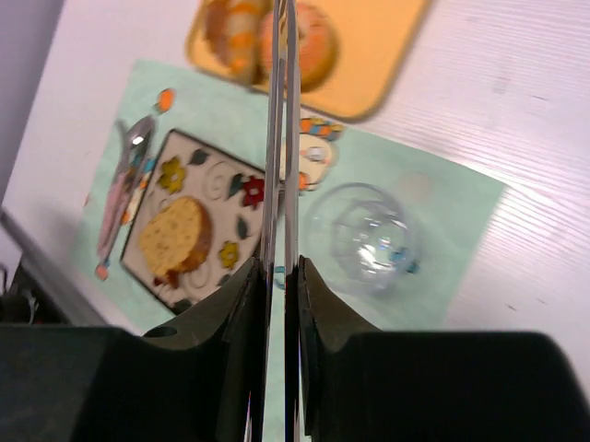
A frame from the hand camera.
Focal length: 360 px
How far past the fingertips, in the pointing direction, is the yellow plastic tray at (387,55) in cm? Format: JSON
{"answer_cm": 27.7}
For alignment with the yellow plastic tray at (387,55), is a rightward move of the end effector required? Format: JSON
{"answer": true}
